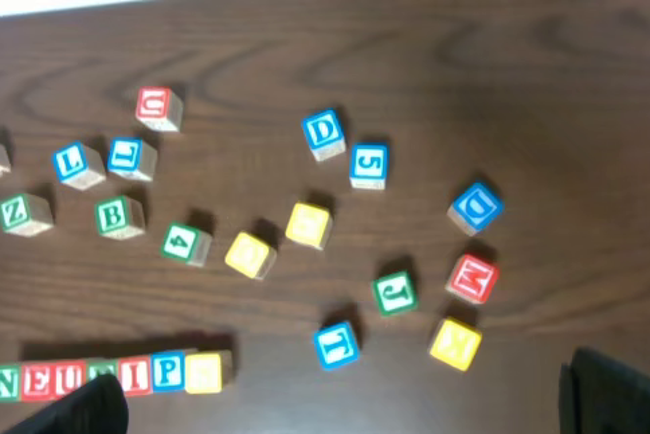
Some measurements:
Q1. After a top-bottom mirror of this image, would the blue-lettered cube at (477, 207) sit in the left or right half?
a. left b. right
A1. b.

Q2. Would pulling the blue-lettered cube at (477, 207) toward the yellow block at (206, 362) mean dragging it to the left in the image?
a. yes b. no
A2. a.

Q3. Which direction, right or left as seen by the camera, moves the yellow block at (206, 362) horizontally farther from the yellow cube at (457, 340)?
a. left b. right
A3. a.

